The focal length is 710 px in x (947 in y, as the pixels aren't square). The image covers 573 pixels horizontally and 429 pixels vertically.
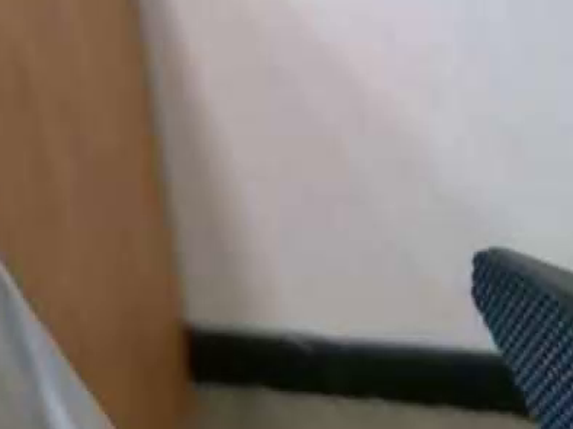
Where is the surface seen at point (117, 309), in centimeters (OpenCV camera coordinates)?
(-13.7, 5.7, 55.4)

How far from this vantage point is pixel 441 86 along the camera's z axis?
1.860ft

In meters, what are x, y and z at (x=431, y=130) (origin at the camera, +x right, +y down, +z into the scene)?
(0.108, -0.049, 0.582)

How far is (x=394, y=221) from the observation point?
62.0 cm

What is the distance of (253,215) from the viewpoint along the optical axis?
646mm

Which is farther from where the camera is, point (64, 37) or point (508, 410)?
point (508, 410)

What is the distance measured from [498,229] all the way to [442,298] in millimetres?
67

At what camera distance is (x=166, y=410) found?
66.9 centimetres

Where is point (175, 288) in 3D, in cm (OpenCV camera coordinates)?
(-10.9, 5.4, 67.7)

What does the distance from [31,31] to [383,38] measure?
10.62 inches

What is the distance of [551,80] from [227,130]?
0.248 metres

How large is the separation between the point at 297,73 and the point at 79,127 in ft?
0.620

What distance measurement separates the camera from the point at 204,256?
675 mm

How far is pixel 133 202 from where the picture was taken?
0.574m

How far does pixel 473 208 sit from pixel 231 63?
0.693 feet

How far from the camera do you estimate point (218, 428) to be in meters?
0.668

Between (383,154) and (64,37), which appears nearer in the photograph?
(64,37)

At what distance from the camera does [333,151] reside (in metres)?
0.606

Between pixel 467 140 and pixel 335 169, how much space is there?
10.3 cm

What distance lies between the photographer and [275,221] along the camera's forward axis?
2.112 ft
